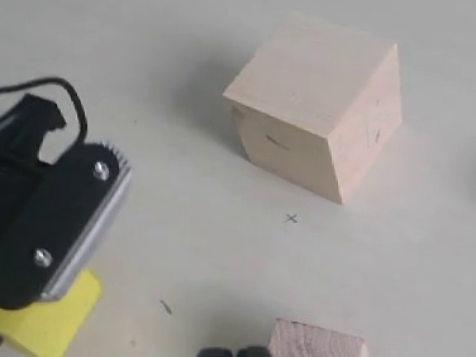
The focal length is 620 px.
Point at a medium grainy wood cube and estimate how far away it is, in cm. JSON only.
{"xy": [314, 100], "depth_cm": 37.6}
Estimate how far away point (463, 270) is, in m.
0.39
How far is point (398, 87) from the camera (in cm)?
41.3
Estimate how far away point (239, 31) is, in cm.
54.5
